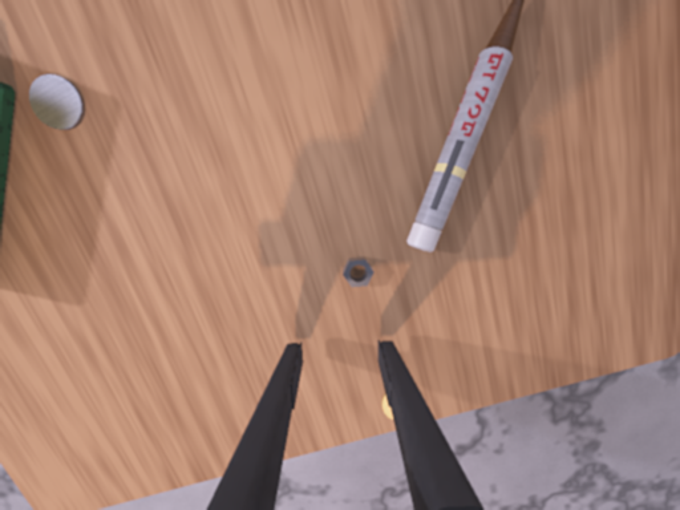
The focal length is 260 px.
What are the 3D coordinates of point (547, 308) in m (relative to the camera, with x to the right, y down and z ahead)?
(0.108, 0.028, 0.136)

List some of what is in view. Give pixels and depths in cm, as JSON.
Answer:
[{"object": "coin", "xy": [57, 102], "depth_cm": 10.9}, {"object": "nut", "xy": [363, 278], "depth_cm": 12.6}, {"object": "marker", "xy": [466, 130], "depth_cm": 10.6}]

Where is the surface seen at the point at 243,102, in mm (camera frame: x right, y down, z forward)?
(-42, -66, 113)

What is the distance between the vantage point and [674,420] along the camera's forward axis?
153mm

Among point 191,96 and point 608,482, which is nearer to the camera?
point 191,96

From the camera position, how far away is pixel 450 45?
110 mm

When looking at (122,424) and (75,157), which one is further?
(122,424)

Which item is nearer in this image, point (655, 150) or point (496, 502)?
point (655, 150)

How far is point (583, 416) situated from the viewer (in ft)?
0.49

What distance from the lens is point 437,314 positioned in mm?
135

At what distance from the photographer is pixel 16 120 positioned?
11.2 centimetres

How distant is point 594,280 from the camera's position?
133mm

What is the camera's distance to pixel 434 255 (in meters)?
0.13

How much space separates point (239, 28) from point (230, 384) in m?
0.17

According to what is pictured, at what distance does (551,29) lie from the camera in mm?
110

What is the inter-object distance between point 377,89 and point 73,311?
0.590 feet

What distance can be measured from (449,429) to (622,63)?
0.645 feet

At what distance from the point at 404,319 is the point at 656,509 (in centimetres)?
21.5
